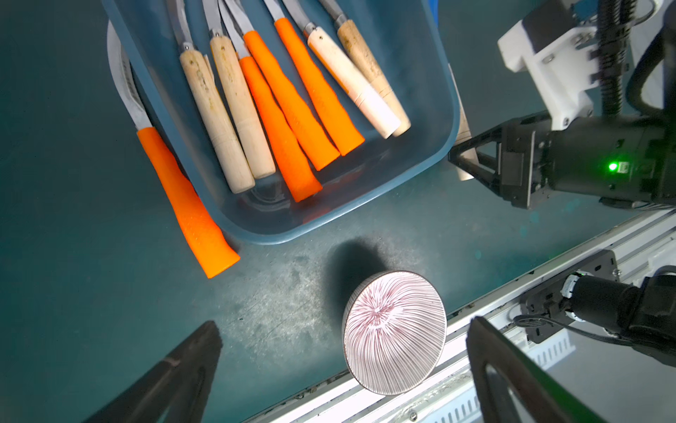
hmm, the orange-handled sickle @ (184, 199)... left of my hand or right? Left.
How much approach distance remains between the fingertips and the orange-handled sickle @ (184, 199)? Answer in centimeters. ~14.1 centimetres.
